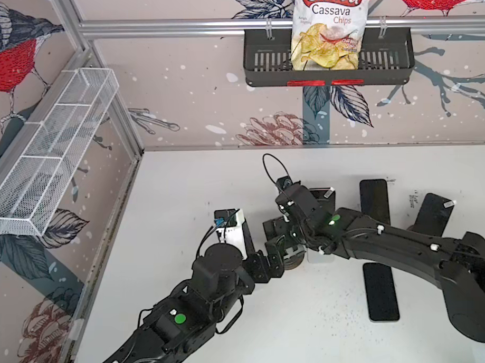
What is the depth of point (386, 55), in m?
0.96
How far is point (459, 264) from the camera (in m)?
0.54
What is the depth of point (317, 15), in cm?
85.7
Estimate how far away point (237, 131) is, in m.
1.24
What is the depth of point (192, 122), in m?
1.21
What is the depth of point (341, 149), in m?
1.27
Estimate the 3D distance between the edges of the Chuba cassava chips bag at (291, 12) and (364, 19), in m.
0.17
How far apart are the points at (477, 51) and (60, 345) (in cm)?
127.4
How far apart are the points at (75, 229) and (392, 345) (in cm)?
81.1
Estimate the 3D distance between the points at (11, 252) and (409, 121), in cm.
107.8
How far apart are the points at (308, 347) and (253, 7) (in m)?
0.81
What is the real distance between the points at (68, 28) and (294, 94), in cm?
59.6
